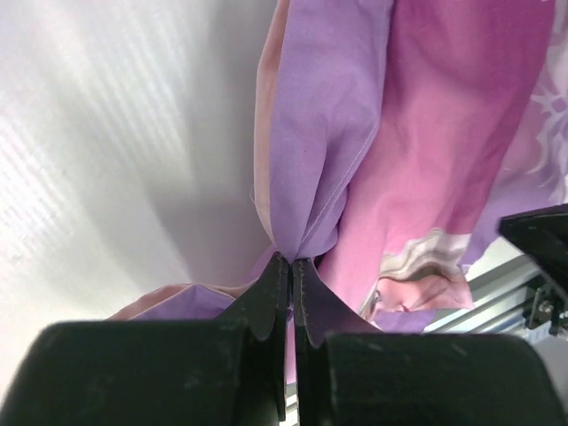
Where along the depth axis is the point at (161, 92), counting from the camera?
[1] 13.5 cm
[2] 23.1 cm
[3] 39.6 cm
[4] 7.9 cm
1
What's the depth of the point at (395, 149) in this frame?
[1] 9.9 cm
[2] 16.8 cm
2
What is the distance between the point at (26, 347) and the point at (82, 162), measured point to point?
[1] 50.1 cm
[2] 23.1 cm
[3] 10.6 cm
3
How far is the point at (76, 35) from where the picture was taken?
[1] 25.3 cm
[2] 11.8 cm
2
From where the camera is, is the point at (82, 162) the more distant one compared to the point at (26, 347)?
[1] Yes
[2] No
2
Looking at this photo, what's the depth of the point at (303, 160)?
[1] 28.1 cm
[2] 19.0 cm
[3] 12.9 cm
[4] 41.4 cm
3
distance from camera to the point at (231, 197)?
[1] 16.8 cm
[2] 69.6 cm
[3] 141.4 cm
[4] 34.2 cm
1
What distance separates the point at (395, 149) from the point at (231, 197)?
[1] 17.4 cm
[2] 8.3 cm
2
